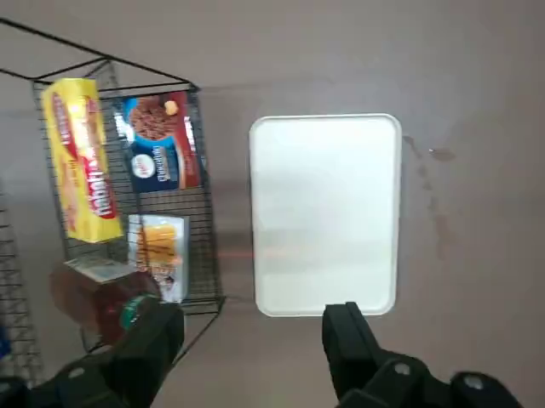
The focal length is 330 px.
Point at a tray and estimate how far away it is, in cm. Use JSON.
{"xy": [324, 212], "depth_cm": 61.5}
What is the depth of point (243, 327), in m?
0.657
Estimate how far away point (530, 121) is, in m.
0.583
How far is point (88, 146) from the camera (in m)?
0.388
